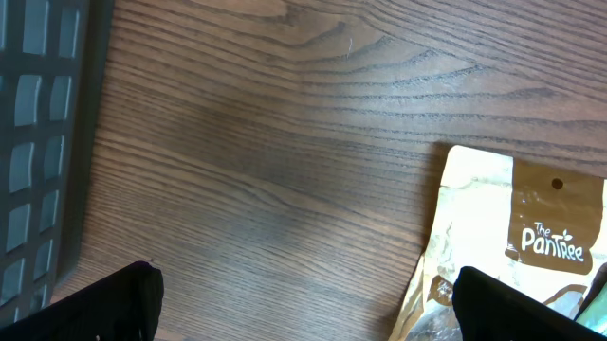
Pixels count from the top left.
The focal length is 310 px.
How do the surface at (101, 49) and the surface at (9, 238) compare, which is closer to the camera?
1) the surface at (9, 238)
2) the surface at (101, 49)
1)
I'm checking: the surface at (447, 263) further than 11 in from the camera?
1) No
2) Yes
1)
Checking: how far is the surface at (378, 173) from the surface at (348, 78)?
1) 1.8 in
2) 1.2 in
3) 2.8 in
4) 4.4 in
3)
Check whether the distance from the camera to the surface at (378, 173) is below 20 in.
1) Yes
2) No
1)
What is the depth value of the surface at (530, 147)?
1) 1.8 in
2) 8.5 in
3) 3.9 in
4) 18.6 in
2)
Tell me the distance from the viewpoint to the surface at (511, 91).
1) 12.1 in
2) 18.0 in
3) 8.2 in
3)
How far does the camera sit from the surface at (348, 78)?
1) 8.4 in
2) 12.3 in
1)
